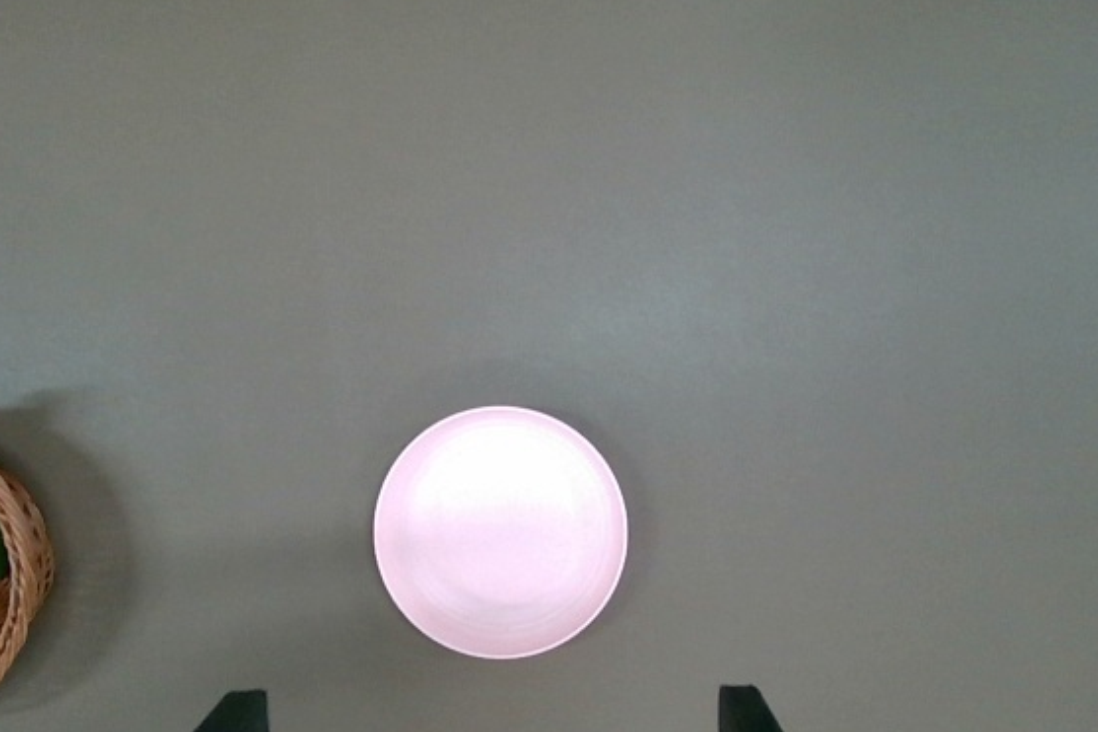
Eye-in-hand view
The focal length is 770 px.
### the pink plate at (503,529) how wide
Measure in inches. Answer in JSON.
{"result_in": 7.8}

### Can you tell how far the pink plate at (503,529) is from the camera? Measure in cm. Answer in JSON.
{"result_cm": 60.9}

